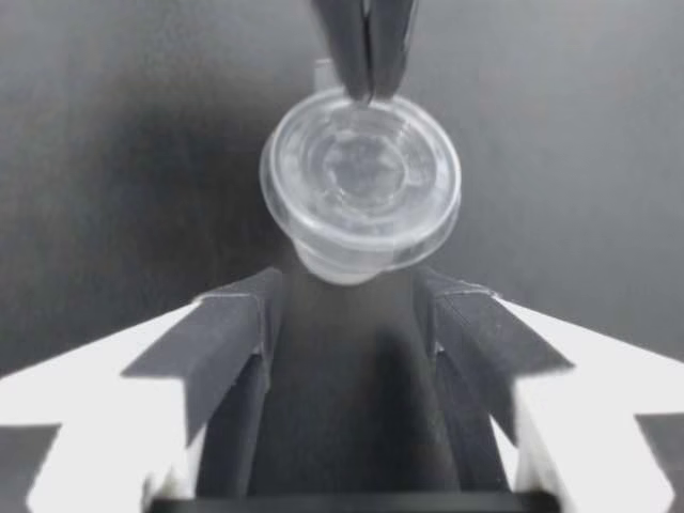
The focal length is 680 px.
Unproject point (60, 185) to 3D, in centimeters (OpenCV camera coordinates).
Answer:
(-7.6, -1.7, 17.1)

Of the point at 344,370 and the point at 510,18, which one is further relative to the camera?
the point at 510,18

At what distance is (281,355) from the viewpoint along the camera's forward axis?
0.164 meters

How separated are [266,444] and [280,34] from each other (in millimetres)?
120

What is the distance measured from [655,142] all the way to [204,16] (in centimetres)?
14.4

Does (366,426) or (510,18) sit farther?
(510,18)

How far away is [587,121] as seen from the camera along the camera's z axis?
8.35 inches

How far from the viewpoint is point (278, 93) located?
0.195 m

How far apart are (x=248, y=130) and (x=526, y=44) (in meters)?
0.098

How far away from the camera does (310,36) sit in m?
0.207

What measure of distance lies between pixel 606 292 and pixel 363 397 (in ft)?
0.243

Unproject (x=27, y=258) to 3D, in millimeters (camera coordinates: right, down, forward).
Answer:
(-80, 1, 162)

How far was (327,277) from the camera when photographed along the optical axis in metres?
0.172

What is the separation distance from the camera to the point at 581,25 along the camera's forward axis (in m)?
0.231

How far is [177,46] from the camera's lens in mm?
197

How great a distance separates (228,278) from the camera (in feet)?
0.551

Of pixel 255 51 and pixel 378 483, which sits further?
pixel 255 51

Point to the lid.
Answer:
(361, 170)
